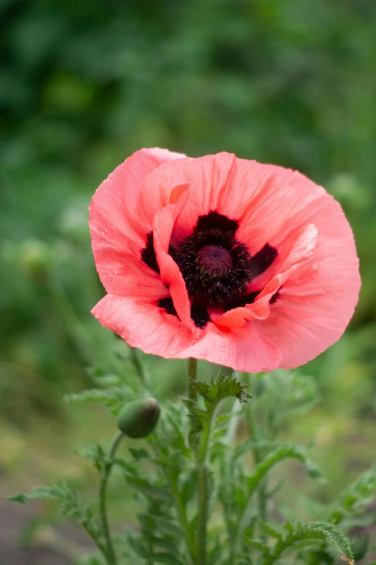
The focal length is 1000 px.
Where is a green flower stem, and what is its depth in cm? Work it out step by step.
Position in the image: (200, 471)
Opposite edges: (196, 359), (204, 563)
Apparent size = sqrt((204 - 196)^2 + (563 - 359)^2) = 204 px
Actual size ≈ 9.2 cm
Depth = focal length * actual size / apparent size = 1000 * 9.2 / 204 = 45.1 cm
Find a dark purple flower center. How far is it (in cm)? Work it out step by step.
Position in the image: (215, 267)
Opposite edges: (144, 261), (269, 266)
Apparent size = sqrt((269 - 144)^2 + (266 - 261)^2) = 125 px
Actual size ≈ 5.6 cm
Depth = focal length * actual size / apparent size = 1000 * 5.6 / 125 = 44.8 cm
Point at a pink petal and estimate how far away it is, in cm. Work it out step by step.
Position in the image: (318, 290)
Opposite edges: (290, 367), (339, 206)
Apparent size = sqrt((339 - 290)^2 + (367 - 206)^2) = 168 px
Actual size ≈ 7.2 cm
Depth = focal length * actual size / apparent size = 1000 * 7.2 / 168 = 42.9 cm
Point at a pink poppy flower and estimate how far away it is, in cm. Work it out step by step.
Position in the image: (221, 261)
Opposite edges: (91, 222), (357, 297)
Apparent size = sqrt((357 - 91)^2 + (297 - 222)^2) = 276 px
Actual size ≈ 11.9 cm
Depth = focal length * actual size / apparent size = 1000 * 11.9 / 276 = 43.1 cm
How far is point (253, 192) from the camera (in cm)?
43.9
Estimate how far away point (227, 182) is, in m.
0.437
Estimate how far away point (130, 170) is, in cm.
43.0
